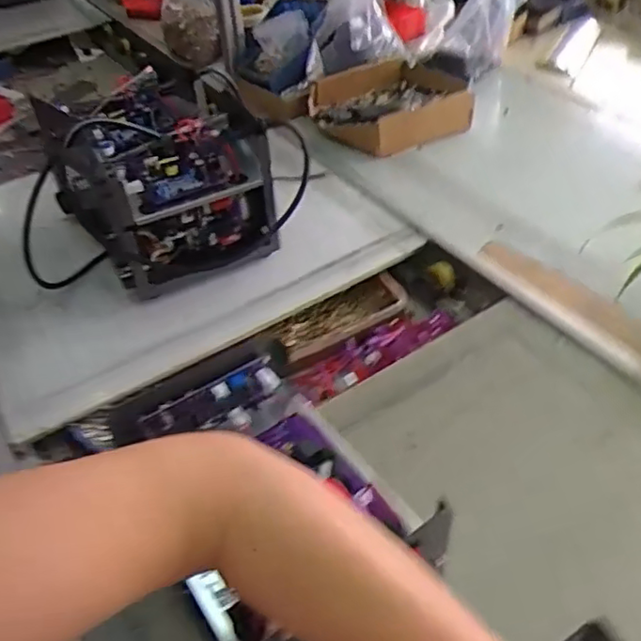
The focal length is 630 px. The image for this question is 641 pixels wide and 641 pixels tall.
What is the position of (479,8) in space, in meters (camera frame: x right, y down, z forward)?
(0.328, -0.642, 1.300)

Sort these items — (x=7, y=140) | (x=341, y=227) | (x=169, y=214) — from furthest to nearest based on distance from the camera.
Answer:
(x=7, y=140) → (x=341, y=227) → (x=169, y=214)

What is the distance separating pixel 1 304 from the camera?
2.978 feet

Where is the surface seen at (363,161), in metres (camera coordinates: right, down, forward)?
(0.077, -0.287, 1.136)

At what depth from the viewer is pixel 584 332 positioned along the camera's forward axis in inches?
29.09

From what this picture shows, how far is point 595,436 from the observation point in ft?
2.08

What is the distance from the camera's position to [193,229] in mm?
840

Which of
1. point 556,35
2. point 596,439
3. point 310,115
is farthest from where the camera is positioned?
point 556,35

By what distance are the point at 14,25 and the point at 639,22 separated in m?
1.84

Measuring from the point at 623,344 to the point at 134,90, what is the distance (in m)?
0.76

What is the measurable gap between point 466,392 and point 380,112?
61.2 cm

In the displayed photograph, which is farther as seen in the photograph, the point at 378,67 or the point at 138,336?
the point at 378,67

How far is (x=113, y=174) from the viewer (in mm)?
775

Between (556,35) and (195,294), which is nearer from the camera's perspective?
(195,294)

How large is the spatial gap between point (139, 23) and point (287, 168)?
1168mm

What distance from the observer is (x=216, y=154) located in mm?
849

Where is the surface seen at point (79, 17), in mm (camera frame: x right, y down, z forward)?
(-774, -973, 2024)

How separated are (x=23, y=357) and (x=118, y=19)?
155.3 centimetres

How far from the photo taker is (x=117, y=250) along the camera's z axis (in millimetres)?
829

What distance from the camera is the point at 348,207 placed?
40.08 inches

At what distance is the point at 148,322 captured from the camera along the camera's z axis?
2.666 ft

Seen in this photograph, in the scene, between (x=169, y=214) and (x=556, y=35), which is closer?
(x=169, y=214)

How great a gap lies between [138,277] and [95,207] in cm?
18.0
